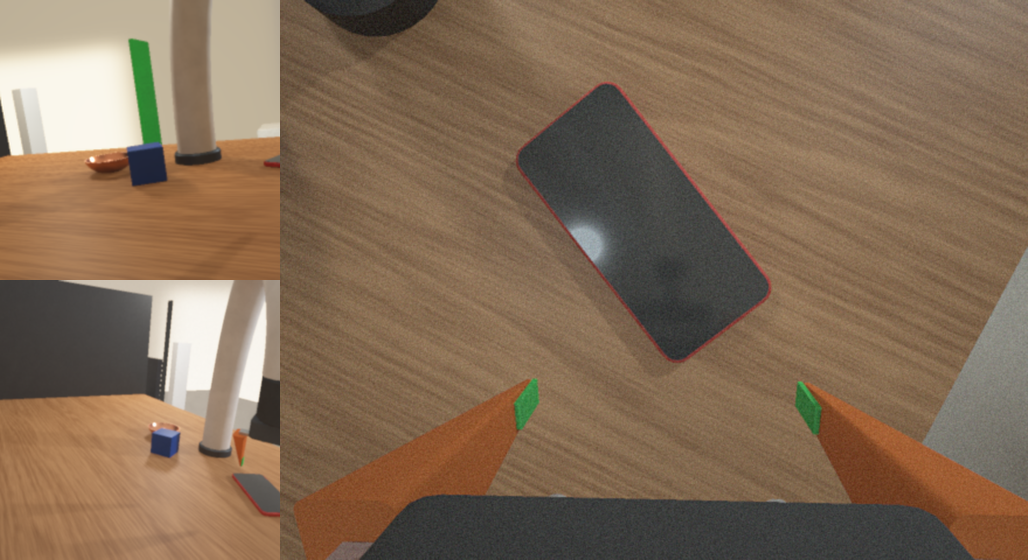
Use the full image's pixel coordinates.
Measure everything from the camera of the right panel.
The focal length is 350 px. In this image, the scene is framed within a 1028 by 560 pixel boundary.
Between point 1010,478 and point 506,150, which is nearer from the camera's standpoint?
point 506,150

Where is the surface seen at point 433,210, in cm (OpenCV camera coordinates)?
(-13.1, -4.1, 20.7)

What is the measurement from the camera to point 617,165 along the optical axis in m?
0.193

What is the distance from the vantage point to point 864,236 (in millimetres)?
196

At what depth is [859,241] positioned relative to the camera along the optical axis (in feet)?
0.643

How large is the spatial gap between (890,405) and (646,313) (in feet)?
0.487

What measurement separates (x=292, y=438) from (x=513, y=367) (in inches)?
5.78

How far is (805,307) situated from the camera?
19.8 centimetres

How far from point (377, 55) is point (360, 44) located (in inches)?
0.49

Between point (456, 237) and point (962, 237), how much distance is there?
289mm

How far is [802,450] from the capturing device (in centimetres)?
20.1

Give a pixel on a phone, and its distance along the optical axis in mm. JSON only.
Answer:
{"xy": [642, 222], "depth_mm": 193}

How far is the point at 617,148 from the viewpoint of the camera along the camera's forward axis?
0.632 ft

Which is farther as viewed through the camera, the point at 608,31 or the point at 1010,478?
the point at 1010,478

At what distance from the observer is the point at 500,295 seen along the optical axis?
20.6cm

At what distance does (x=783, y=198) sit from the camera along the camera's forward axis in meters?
0.197

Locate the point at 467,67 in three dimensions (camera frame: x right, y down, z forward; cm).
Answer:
(-10.9, -12.5, 20.4)

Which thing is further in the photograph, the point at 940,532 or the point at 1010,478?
the point at 1010,478
